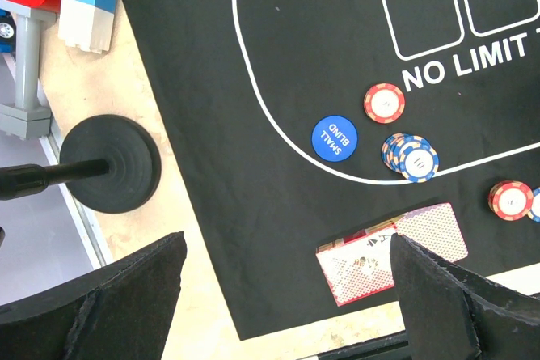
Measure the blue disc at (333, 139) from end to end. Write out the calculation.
Actual span ≈ 4.9 cm
Edges: (318, 155), (351, 122)
Apparent span = sqrt((351 - 318)^2 + (155 - 122)^2) = 47 px
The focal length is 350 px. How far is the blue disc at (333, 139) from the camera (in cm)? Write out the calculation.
Depth = focal length * actual span / apparent span = 350 * 4.9 / 47 = 36.5 cm
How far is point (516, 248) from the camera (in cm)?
38.4
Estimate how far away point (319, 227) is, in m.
0.391
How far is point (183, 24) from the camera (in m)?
0.366
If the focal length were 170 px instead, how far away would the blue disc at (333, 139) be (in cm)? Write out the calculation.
Depth = focal length * actual span / apparent span = 170 * 4.9 / 47 = 17.7 cm
